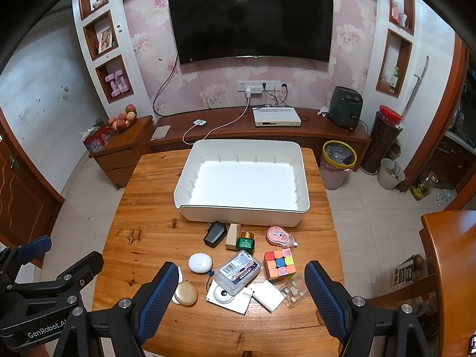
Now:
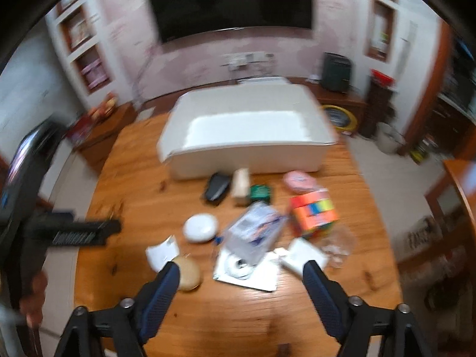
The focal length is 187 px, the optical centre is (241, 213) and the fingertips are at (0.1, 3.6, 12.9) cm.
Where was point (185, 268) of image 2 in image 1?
[186, 290]
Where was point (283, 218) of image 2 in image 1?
[257, 266]
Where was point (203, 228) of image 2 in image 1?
[201, 264]
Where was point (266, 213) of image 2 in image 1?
[246, 261]
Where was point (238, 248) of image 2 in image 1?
[223, 282]
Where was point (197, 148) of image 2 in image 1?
[202, 205]
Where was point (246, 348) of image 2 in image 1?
[222, 349]
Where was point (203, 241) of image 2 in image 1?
[200, 272]
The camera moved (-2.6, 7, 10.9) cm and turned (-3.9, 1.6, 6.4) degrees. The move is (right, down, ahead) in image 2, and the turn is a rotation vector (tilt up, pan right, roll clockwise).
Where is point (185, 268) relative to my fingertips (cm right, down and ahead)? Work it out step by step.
Same point in image 1: (186, 290)
Lens distortion: too large to triangulate
Estimated depth ≈ 24.9 cm
Right of the camera ≈ -8.0 cm
Down from the camera ≈ 7.8 cm
Offset = (right, down, depth) − fingertips = (-8.0, 7.8, 24.9) − (0.1, 3.6, 12.9) = (-8.1, 4.2, 12.0) cm
Would the fingertips close on that exact spot? no
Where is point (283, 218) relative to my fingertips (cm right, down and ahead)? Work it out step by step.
Same point in image 1: (257, 266)
Lens distortion: small
With the camera's turn undone = (257, 266) rotated by (3.9, -1.6, -6.4) degrees = (257, 251)
Parallax in y = 251 − 218 = 33 px
Pixels from centre = 251 − 213 = 38 px
Depth = (focal length × move down − pixels from centre × move ahead) / parallax = (187 × 7 − 38 × 10.9) / 33 = (1309 − 414.2) / 33 = 894.8 / 33 = 27.1 cm
Right of the camera = (x − centre x) × depth / focal length = (283 − 241) × 27.1 / 187 = 6.1 cm
Down from the camera = (y − centre y) × depth / focal length = (218 − 213) × 27.1 / 187 = 0.7 cm
Offset = (right, down, depth) − fingertips = (6.1, 0.7, 27.1) − (0.1, 3.6, 12.9) = (6.0, -2.9, 14.2) cm
Would the fingertips close on that exact spot? no
